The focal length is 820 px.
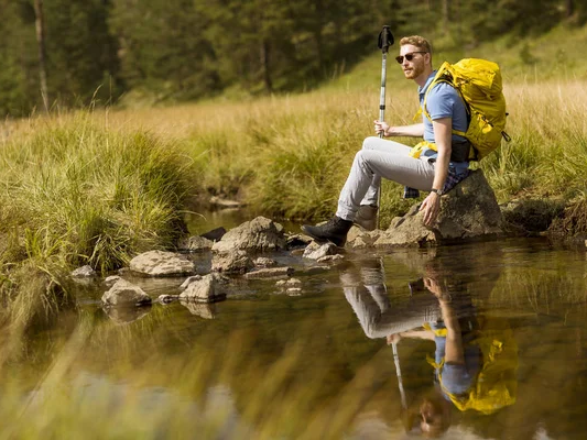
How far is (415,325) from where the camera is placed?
436cm

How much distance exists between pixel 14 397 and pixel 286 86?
4355cm

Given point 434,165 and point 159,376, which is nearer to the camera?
point 159,376

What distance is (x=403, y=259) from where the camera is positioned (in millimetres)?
6344

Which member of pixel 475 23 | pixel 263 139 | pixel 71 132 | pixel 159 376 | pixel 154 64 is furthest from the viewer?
pixel 154 64

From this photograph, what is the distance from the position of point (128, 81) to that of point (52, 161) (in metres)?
46.9

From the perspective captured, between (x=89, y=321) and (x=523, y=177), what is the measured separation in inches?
189

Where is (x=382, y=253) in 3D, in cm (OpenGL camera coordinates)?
(73, -27, -666)

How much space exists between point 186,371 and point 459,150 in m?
3.32

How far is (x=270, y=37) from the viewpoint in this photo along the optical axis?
4496cm

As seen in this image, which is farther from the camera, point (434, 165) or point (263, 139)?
point (263, 139)

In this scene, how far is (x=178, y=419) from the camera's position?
3.11 metres

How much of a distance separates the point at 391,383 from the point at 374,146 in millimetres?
3618

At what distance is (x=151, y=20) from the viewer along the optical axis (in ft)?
165

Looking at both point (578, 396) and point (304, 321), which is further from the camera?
point (304, 321)

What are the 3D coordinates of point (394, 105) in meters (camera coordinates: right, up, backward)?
(1.18, 1.34, -9.47)

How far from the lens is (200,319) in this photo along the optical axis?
184 inches

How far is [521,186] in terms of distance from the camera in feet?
26.2

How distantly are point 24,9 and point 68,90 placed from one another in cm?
889

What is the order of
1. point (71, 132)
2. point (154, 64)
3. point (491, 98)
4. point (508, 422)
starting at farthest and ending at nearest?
point (154, 64) → point (71, 132) → point (491, 98) → point (508, 422)

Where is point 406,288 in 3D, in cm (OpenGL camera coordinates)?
(73, -44, -527)

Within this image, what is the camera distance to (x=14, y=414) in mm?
3169

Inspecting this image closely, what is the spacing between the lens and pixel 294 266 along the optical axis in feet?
20.7
